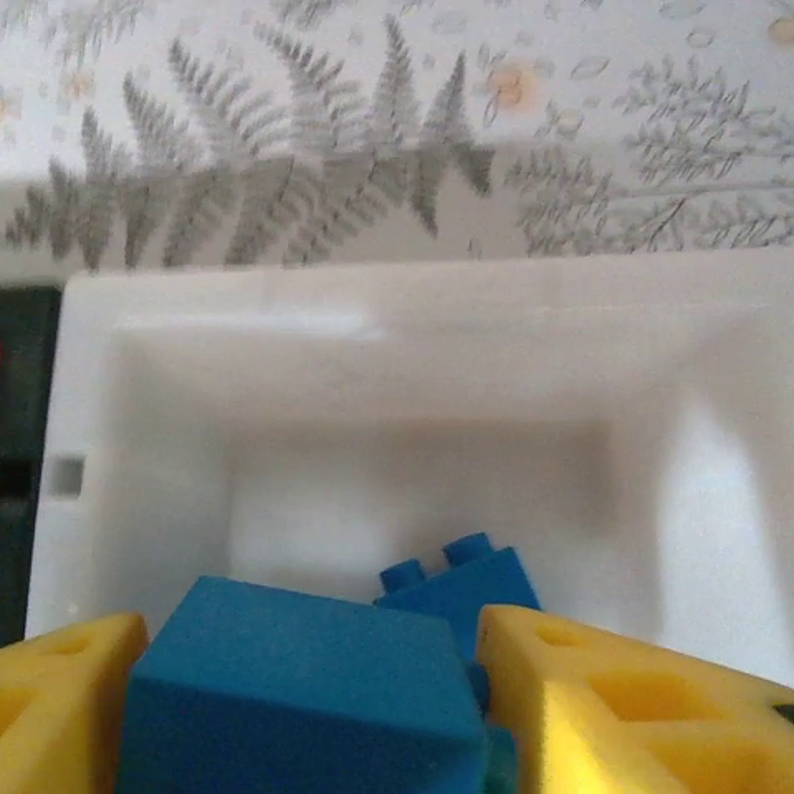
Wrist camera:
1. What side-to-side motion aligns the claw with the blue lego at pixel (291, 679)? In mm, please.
3 millimeters left
